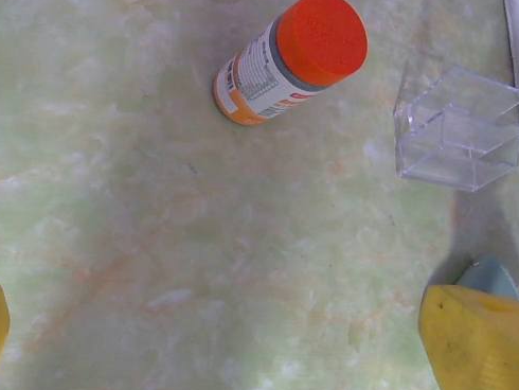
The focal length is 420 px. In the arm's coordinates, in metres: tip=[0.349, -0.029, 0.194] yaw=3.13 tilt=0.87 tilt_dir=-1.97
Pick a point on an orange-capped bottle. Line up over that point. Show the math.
Orange-capped bottle: at (292, 59)
Where the gripper would land: (94, 270)
Offset right in the picture ~ 0.085 m
Offset up in the picture ~ 0.114 m
Picture right, in the arm's axes = (cos(yaw), sin(yaw)) = (cos(3.13), sin(3.13)) = (-1.000, 0.012)
Picture up, in the arm's axes = (-sin(yaw), cos(yaw)) = (-0.012, -1.000)
Move = offset right * picture right + offset up * picture up = 0.085 * (-1.000, 0.012) + 0.114 * (-0.012, -1.000) = (-0.086, -0.113) m
Target = tip + move = (0.349, -0.029) + (-0.086, -0.113) = (0.263, -0.142) m
Distance to move = sqrt((-0.086)**2 + (-0.113)**2) = 0.142 m
Lined up already (within 0.02 m)? 0.142 >= 0.02, so no
